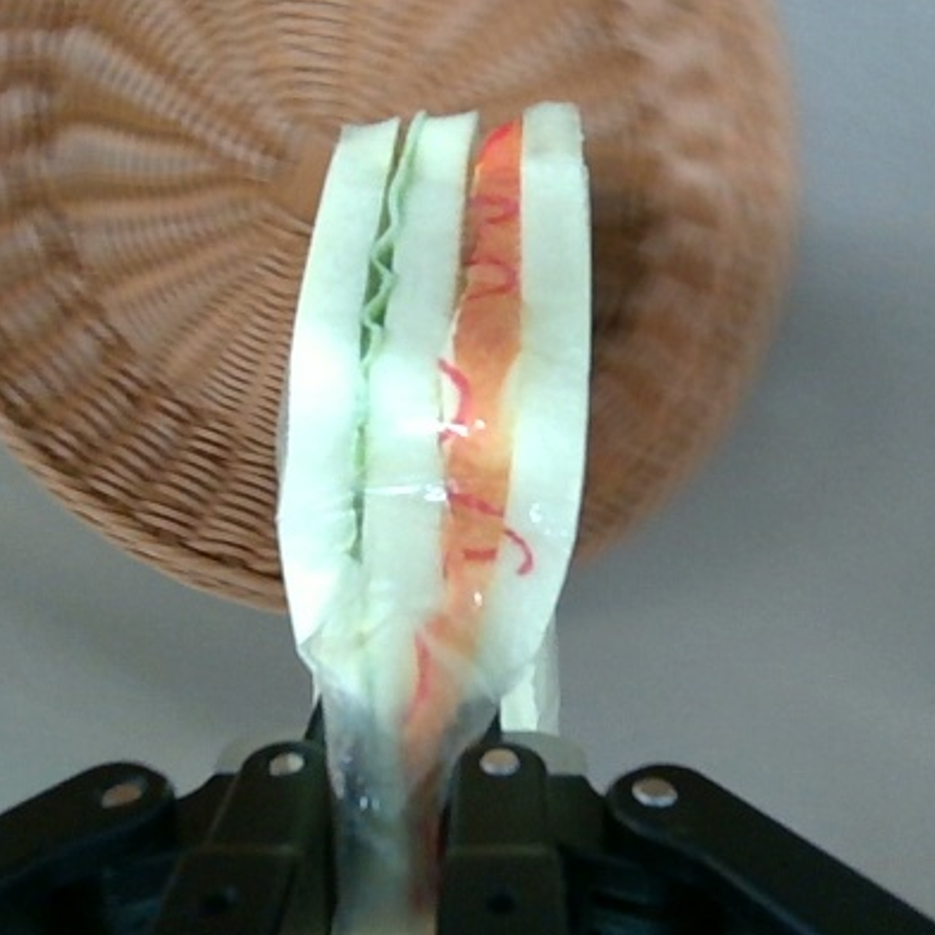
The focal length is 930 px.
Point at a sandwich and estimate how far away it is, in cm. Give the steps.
Location: (440, 454)
Endpoints: (277, 516), (577, 535)
Span in pixels = sqrt((577 - 277)^2 + (535 - 516)^2) = 301 px
Actual span: about 4.3 cm
Distance = focal length * actual span / span in pixels = 930 * 4.3 / 301 = 13.3 cm
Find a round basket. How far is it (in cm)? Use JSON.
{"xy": [82, 165], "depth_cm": 33.5}
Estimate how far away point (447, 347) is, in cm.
13.8
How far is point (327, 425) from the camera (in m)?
0.14
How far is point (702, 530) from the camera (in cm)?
34.9
